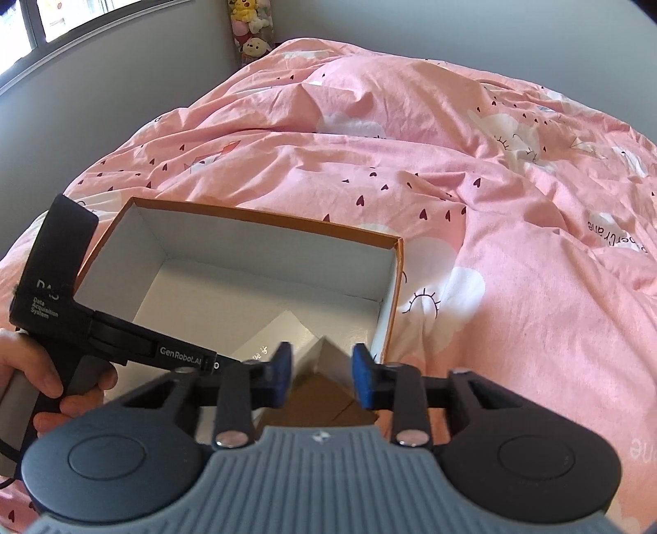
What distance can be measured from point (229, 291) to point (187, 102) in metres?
1.701

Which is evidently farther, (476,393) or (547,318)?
(547,318)

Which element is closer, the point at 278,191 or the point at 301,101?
the point at 278,191

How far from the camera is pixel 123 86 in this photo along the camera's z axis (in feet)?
3.447

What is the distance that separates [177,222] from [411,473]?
0.328 m

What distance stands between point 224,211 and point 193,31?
1.801 metres

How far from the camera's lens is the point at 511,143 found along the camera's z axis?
1.549ft

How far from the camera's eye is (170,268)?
1.219 feet

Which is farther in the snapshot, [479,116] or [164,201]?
[479,116]

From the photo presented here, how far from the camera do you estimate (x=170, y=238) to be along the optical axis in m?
0.338

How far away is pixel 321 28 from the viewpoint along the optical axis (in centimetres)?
146.3

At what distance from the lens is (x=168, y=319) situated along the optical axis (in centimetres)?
33.4

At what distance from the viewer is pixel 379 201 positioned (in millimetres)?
355

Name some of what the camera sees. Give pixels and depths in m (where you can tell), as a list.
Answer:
- pink duvet (472, 173): 0.385 m
- small brown cardboard box (324, 382)

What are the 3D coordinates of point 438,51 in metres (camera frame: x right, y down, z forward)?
(0.649, -1.299, 1.331)

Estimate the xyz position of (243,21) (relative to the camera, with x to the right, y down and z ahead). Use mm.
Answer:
(-511, -1593, 1361)

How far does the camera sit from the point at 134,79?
42.57 inches

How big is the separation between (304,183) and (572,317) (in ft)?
1.132
